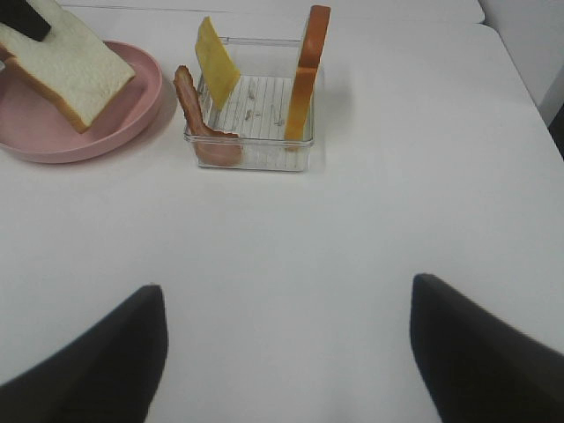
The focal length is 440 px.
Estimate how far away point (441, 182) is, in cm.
46.7
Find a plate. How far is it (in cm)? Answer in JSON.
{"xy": [36, 132], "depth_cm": 50.3}
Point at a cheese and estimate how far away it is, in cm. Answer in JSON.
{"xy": [220, 72], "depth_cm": 53.9}
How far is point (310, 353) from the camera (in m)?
0.350
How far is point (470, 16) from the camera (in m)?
0.685
